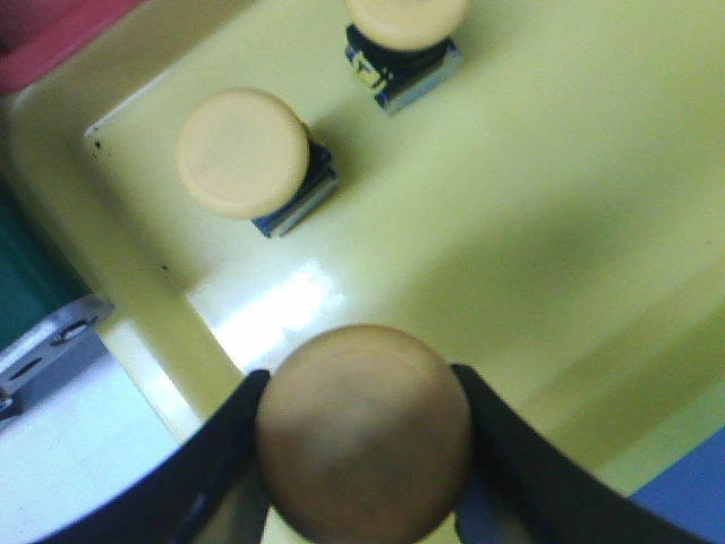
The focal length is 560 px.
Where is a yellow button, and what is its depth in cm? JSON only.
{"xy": [242, 147], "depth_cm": 15.8}
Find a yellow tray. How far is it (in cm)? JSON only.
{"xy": [527, 221], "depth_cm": 23.0}
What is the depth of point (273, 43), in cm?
23.7
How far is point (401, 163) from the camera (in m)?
0.233
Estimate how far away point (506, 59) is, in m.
0.232
